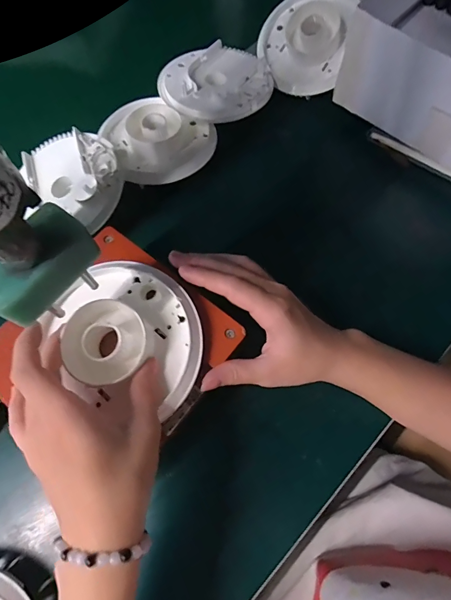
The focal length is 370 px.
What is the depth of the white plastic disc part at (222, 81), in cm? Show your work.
Edges: (157, 82), (273, 82)
True span ≈ 12.9 cm
Apparent span = 273 - 157 = 116 px
Distance = focal length · true span / apparent span = 370 · 12.9 / 116 = 41.1 cm
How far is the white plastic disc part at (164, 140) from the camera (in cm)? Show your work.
Edges: (97, 134), (217, 135)
True span ≈ 12.5 cm
Apparent span = √((217 - 97)² + (135 - 134)²) = 120 px
Distance = focal length · true span / apparent span = 370 · 12.5 / 120 = 38.5 cm
